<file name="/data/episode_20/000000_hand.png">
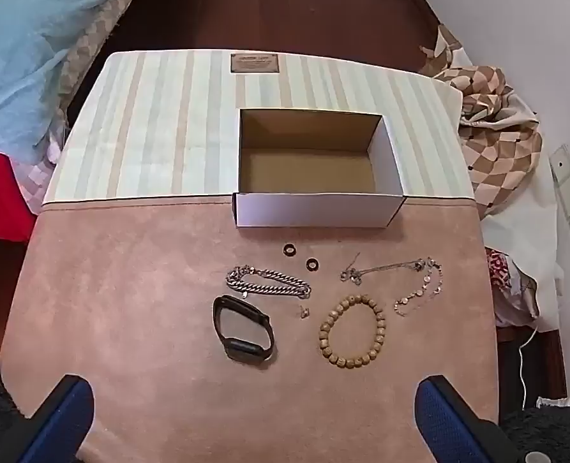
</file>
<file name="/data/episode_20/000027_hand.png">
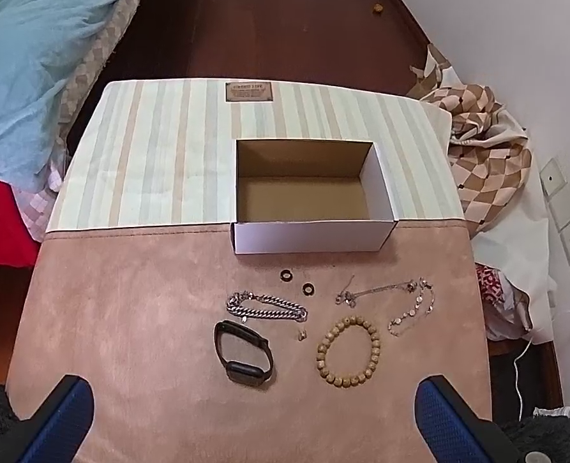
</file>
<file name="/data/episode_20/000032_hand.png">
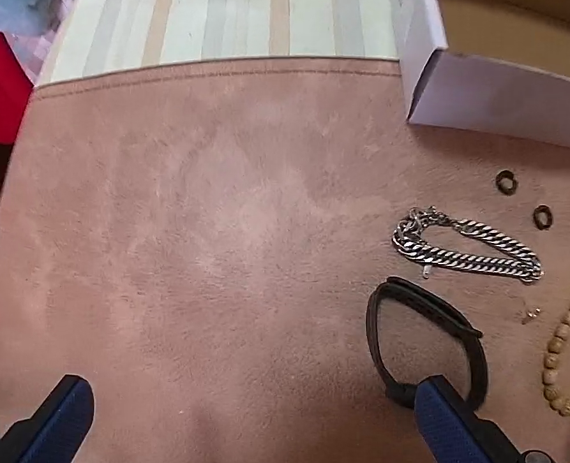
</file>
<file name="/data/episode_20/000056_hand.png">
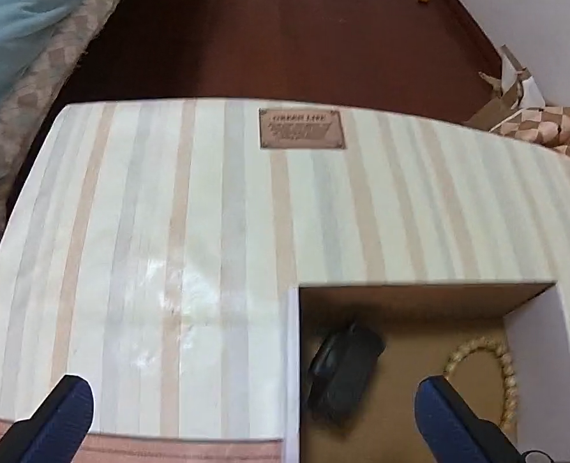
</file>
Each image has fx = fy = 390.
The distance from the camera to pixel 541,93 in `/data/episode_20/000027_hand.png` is 85.0 cm.
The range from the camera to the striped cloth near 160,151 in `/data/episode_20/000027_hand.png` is 53.1 cm.
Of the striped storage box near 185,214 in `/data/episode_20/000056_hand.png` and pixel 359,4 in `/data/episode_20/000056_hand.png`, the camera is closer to the striped storage box near 185,214 in `/data/episode_20/000056_hand.png`.
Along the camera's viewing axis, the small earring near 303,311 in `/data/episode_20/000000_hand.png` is 39.8 cm out.
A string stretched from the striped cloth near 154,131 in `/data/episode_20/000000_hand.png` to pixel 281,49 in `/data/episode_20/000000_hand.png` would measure 98.0 cm.
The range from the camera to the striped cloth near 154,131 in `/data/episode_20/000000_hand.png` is 49.9 cm.
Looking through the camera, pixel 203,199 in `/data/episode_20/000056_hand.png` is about 30.2 cm away.
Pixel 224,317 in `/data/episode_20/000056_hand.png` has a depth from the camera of 25.7 cm.
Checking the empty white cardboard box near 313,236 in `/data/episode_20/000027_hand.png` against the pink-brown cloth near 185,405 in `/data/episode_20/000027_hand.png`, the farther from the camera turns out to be the empty white cardboard box.
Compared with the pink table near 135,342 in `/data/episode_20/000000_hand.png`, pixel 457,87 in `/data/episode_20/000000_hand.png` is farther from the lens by 50.4 cm.
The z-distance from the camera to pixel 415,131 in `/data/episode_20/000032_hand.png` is 20.5 cm.
